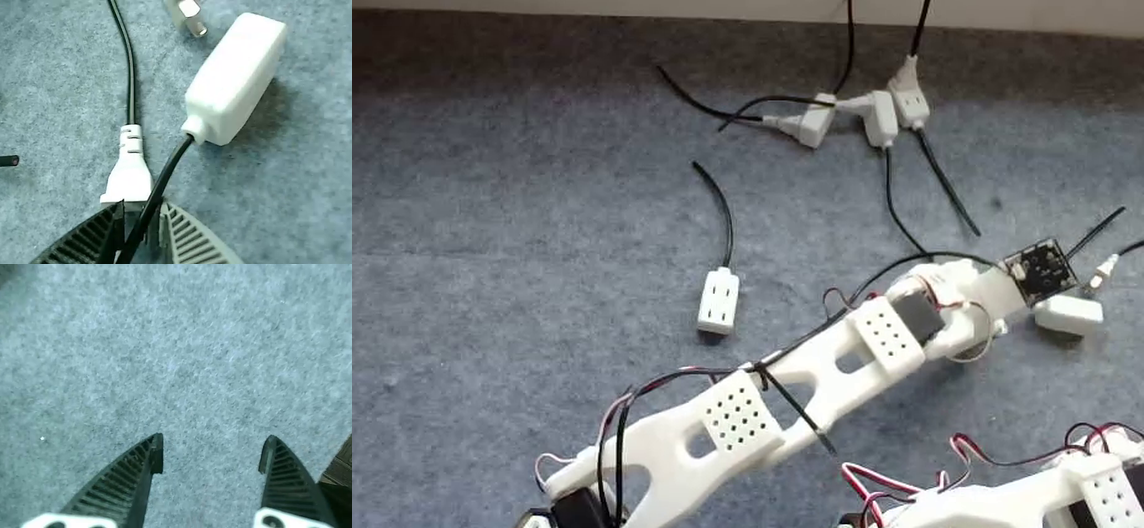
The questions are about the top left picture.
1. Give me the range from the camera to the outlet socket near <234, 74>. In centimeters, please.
11.3 cm.
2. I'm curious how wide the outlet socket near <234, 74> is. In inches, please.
1.1 in.
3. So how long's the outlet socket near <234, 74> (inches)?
2.1 in.
